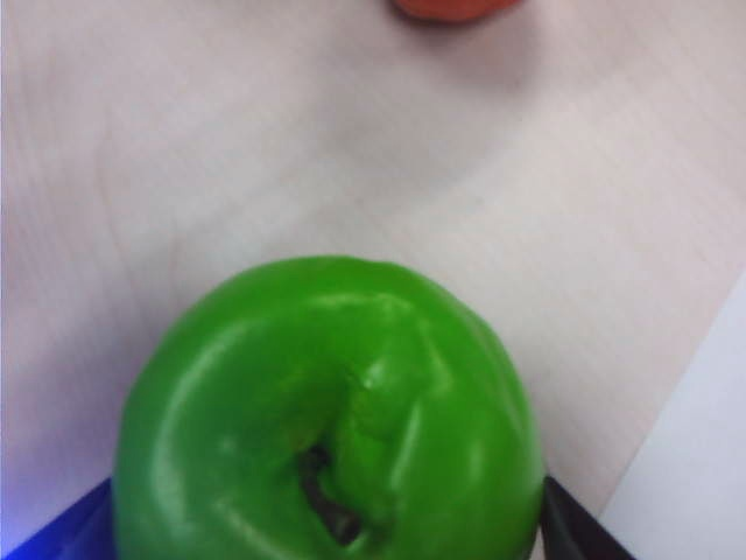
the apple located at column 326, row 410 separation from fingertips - 1.8 cm
